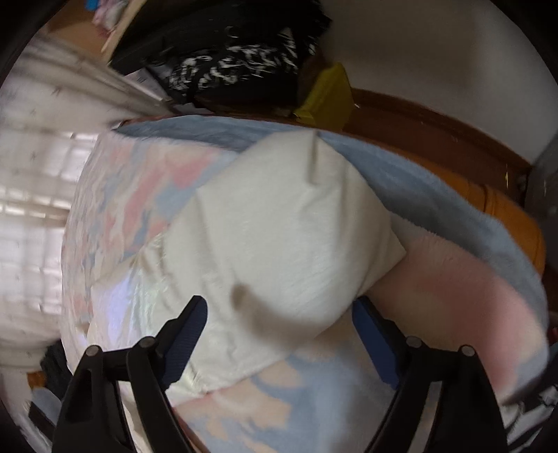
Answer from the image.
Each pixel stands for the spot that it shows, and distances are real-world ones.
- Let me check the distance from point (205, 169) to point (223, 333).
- Approximately 0.146 m
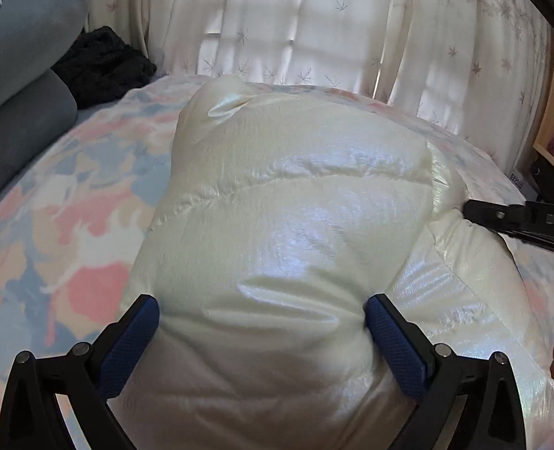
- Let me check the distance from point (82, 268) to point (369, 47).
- Approximately 1.103 m
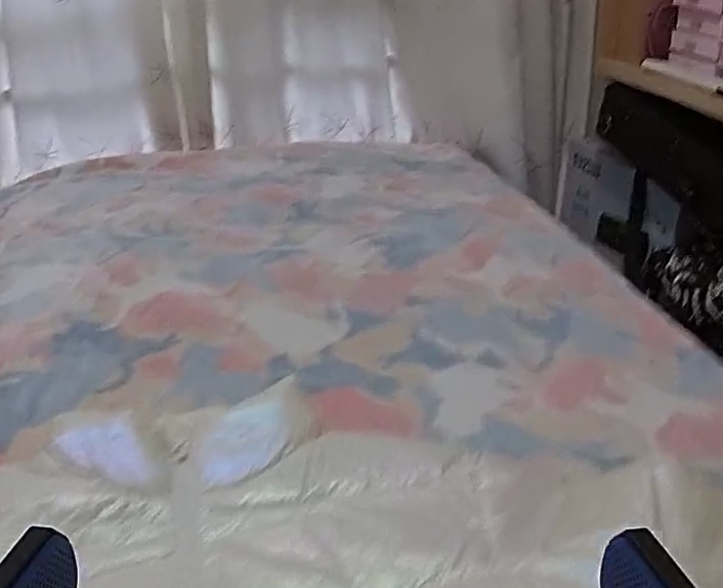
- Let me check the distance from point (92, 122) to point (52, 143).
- Approximately 0.104 m
